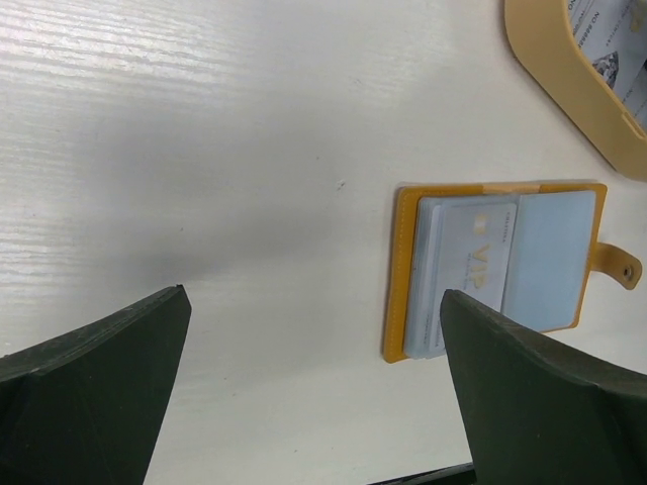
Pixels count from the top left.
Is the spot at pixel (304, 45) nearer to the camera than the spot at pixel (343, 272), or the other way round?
spot at pixel (304, 45)

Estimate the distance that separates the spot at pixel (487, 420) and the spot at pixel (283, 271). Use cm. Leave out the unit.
13.5

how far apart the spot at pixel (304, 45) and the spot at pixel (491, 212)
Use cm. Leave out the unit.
13.5

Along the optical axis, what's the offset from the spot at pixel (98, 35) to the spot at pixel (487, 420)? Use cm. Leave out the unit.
-6.3

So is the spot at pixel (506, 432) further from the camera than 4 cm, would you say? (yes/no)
yes

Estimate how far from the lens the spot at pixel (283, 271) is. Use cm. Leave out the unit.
22.2

